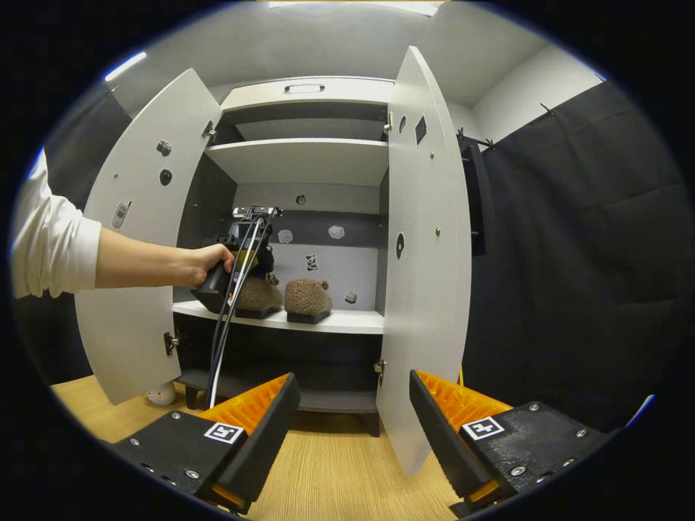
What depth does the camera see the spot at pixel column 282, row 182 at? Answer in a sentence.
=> From the lens, the spot at pixel column 282, row 182 is about 0.730 m away.
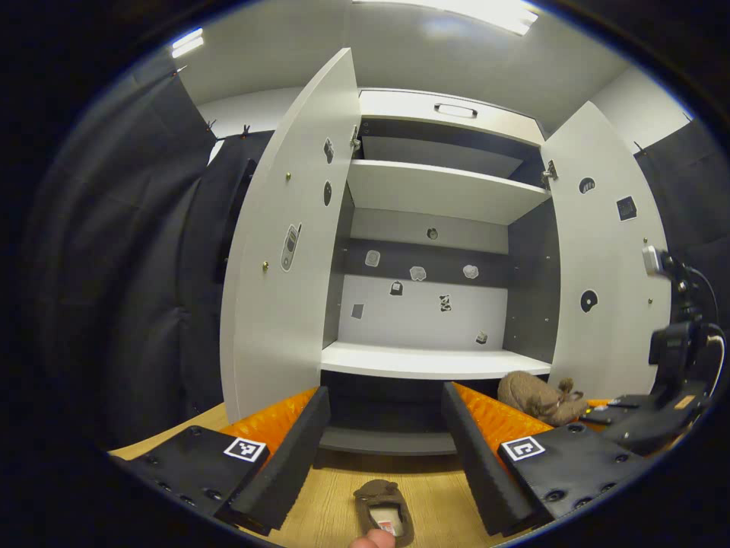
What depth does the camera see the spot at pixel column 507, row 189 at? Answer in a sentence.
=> From the lens, the spot at pixel column 507, row 189 is about 0.457 m away.
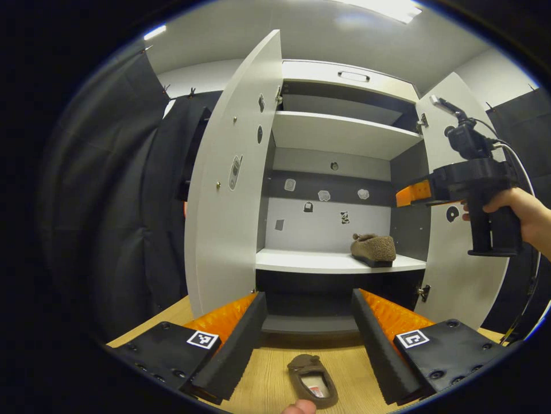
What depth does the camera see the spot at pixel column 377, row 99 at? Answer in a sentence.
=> From the lens, the spot at pixel column 377, row 99 is about 0.483 m away.
